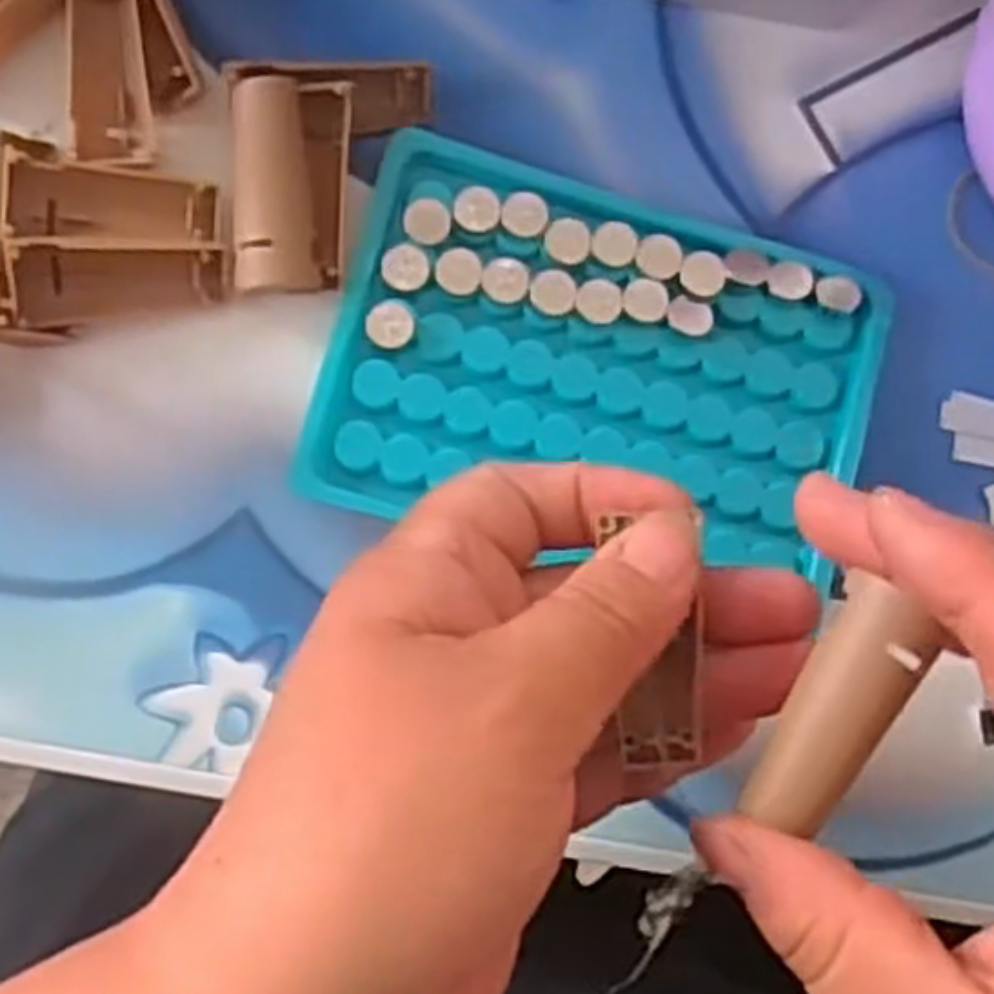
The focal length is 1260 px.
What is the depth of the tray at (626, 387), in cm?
30.7
